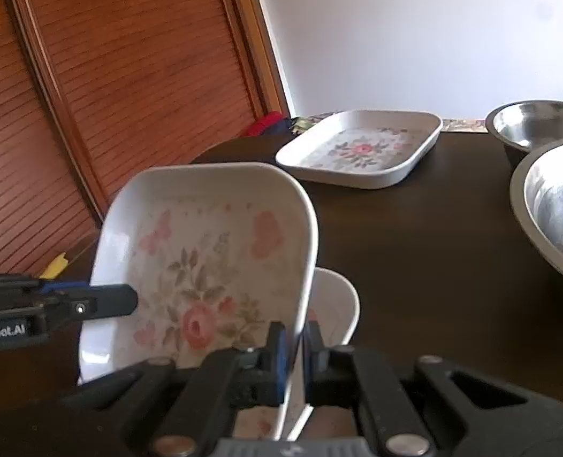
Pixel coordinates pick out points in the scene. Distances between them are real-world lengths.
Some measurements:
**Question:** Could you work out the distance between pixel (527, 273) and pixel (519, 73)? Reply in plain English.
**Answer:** The segment joining pixel (527, 273) and pixel (519, 73) has a length of 1873 mm.

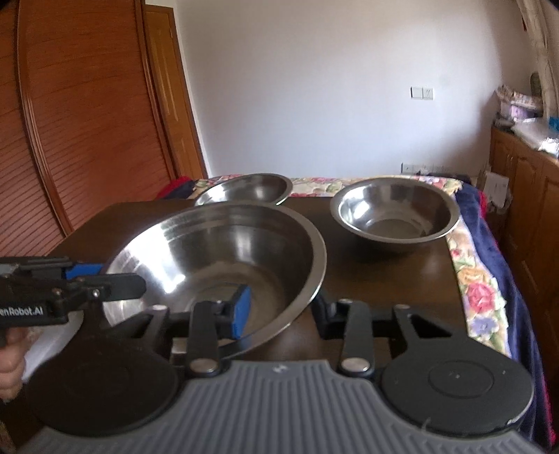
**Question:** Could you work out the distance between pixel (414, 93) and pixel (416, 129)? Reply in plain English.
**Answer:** The segment joining pixel (414, 93) and pixel (416, 129) has a length of 259 mm.

